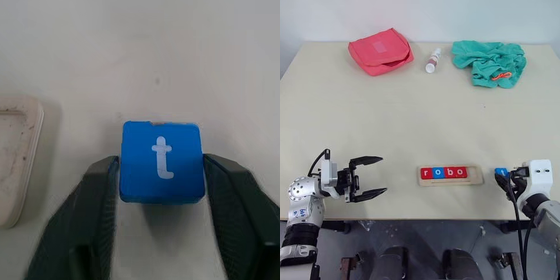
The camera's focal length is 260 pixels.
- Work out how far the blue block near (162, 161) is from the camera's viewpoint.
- The depth is 3.9 inches.
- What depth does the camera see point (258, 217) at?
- Depth: 2.4 inches.
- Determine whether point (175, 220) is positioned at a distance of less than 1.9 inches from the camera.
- No
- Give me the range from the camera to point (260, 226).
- 2.4 inches or so.
